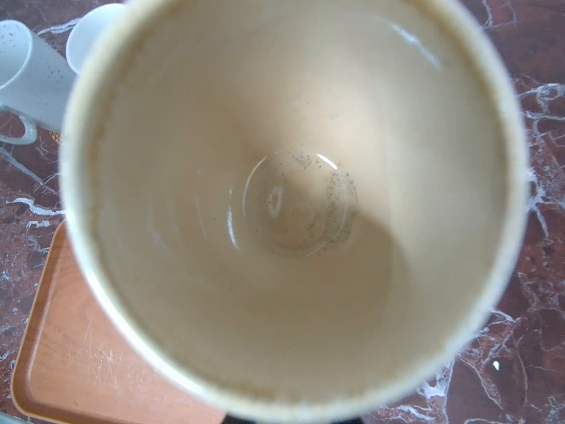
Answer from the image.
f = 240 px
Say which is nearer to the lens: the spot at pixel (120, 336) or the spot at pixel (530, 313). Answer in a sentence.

Of the spot at pixel (120, 336) and the spot at pixel (530, 313), nearest the camera position is the spot at pixel (530, 313).

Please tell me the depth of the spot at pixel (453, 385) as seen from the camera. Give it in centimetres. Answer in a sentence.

Judging by eye, the spot at pixel (453, 385) is 23.7 cm from the camera.

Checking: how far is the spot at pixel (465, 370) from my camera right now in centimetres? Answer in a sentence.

In camera coordinates, the spot at pixel (465, 370) has a depth of 23.8 cm.

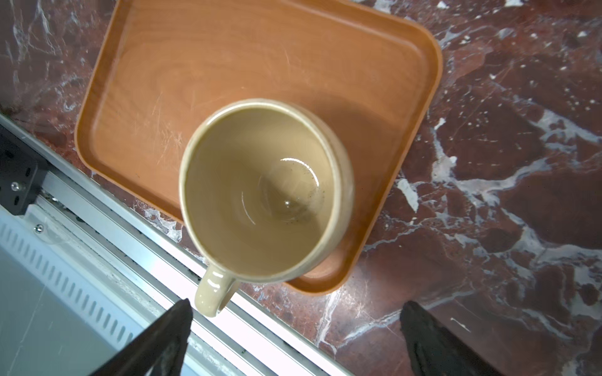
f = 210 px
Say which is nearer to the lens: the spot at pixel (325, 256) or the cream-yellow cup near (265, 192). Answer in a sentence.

Of the spot at pixel (325, 256) and the cream-yellow cup near (265, 192), nearest the camera position is the spot at pixel (325, 256).

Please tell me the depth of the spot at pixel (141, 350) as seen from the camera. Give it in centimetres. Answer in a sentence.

Judging by eye, the spot at pixel (141, 350) is 6.6 cm from the camera.

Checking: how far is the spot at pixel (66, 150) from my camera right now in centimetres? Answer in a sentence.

In camera coordinates, the spot at pixel (66, 150) has a depth of 24.5 cm.

